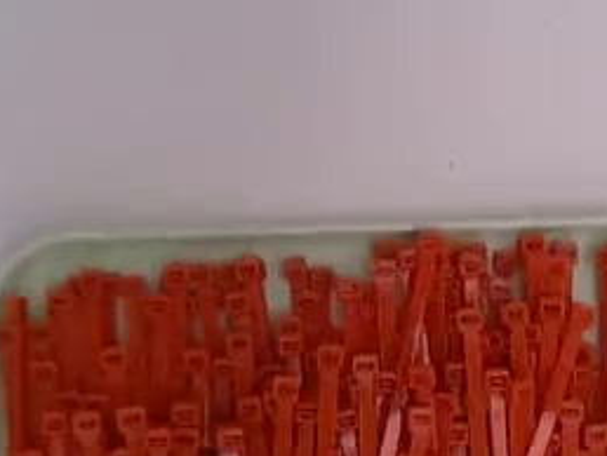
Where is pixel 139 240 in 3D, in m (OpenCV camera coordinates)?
(-0.059, 0.005, 0.342)

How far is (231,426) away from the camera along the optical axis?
0.32 metres

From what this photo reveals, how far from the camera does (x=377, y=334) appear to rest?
1.098ft

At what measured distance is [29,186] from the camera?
1.142ft

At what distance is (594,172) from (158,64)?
0.573ft

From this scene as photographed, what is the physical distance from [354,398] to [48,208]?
0.13 meters

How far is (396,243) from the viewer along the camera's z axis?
0.34 meters

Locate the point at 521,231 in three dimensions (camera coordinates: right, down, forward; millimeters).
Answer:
(82, 1, 343)

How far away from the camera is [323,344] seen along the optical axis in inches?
12.99

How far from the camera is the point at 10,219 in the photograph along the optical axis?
1.135 ft

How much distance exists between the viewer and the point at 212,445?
0.33m

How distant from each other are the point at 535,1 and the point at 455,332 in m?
0.14

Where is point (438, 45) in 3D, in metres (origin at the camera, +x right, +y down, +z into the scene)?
(0.054, -0.072, 0.360)

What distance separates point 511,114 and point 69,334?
0.19 metres

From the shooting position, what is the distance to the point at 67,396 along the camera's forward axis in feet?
1.08

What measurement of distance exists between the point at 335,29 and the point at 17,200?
13.6cm

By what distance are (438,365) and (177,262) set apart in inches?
4.03

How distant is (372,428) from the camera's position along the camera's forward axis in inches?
12.71
